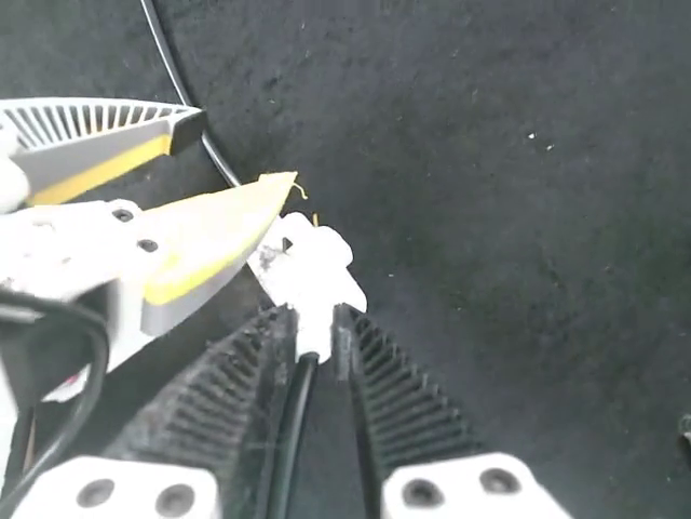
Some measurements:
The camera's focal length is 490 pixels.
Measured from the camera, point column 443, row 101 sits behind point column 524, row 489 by 12.1 cm.
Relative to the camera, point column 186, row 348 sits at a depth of 21.2 cm.
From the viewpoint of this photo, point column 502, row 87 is 19.3 cm away.
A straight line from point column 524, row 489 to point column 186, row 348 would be 16.8 cm long.
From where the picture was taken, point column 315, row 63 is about 19.1 cm away.
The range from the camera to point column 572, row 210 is 20.2 cm.
